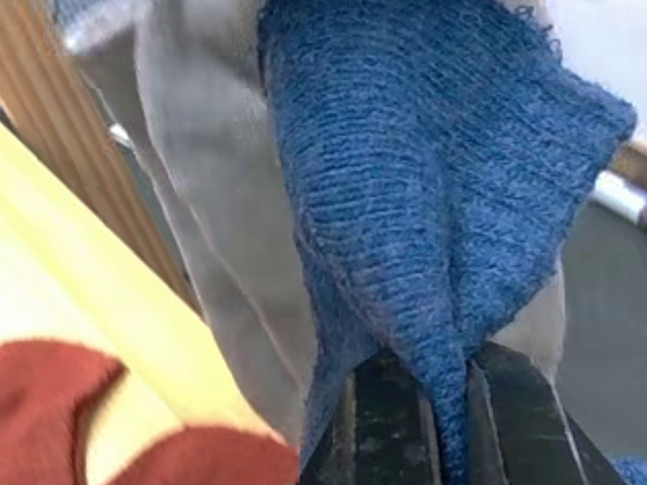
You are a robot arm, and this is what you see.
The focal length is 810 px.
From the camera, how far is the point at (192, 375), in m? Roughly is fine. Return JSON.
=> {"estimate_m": 0.31}
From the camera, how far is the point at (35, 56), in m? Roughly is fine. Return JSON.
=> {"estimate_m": 0.45}
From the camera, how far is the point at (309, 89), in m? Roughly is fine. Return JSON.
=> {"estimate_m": 0.10}
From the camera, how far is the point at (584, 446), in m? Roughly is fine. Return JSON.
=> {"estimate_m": 0.07}
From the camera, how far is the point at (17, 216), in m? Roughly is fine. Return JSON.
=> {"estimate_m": 0.41}
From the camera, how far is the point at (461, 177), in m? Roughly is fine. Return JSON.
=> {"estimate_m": 0.10}
